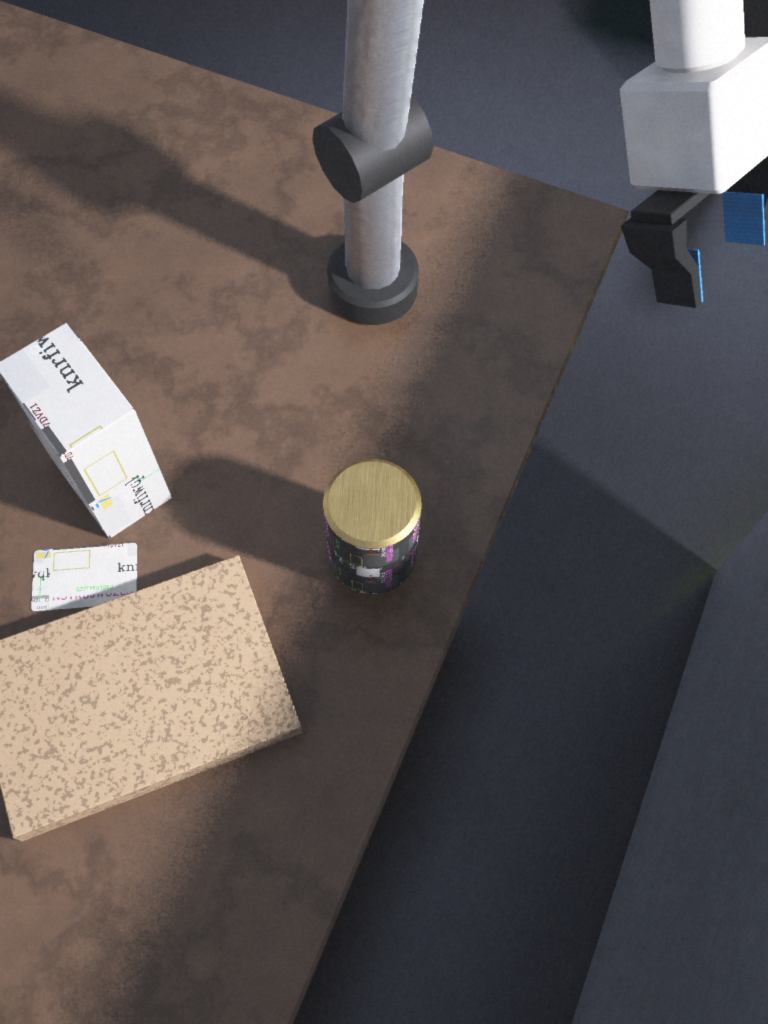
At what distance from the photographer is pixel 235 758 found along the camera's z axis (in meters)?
0.82

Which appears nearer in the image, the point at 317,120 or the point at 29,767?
the point at 29,767

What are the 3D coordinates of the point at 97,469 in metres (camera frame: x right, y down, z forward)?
(-0.217, -0.032, 0.797)

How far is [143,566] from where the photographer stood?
0.88 meters

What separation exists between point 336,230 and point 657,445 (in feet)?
2.93

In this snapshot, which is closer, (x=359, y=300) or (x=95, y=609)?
(x=95, y=609)

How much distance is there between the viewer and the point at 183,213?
3.389ft

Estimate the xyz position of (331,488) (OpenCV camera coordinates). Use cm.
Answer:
(-4.0, -1.8, 79.3)

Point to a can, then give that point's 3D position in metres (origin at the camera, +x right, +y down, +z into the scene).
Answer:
(372, 525), at (-0.009, 0.010, 0.781)

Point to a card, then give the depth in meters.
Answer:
(83, 576), 0.879 meters

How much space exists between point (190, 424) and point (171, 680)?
24.0 centimetres

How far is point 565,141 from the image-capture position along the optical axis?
2.01 meters

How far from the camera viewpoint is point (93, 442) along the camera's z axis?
76.6 centimetres

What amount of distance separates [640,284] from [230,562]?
125.6 cm

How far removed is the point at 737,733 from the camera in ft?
3.71

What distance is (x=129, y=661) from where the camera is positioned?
0.83 m

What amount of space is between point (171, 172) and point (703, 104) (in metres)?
0.69

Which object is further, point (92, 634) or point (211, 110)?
point (211, 110)

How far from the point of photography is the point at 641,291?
1.87 metres
